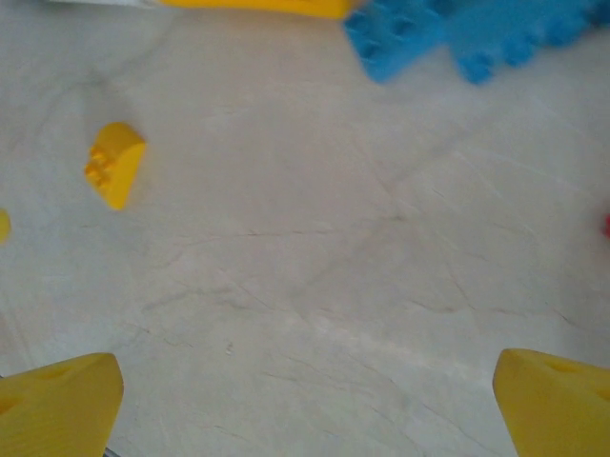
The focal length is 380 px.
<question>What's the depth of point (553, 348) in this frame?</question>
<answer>The distance between the lens and point (553, 348) is 174 millimeters.</answer>
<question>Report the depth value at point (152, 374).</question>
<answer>The estimated depth of point (152, 374) from the camera is 324 millimeters.</answer>
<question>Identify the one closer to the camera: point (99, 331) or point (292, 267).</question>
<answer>Between point (99, 331) and point (292, 267), the one that comes first in depth is point (292, 267).</answer>
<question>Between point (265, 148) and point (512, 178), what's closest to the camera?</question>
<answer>Of point (512, 178) and point (265, 148), the one nearer the lens is point (512, 178).</answer>
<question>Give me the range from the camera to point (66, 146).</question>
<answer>The distance between the lens and point (66, 146) is 333 millimeters.</answer>
